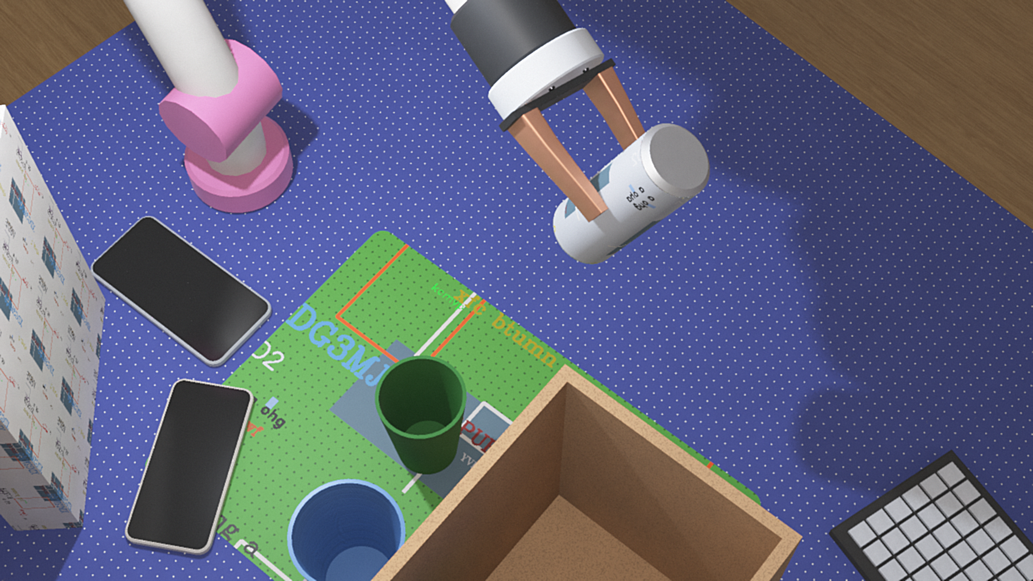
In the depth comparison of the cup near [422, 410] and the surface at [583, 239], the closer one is the surface at [583, 239].
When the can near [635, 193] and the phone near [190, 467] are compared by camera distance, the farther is the phone.
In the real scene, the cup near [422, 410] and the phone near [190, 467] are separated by 0.20 meters, point to point.
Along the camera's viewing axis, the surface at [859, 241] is 1.31 meters out.
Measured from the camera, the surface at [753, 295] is 1.28 meters away.
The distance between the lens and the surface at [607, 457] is 1.05 meters.
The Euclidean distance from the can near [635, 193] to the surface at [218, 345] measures 0.47 meters.
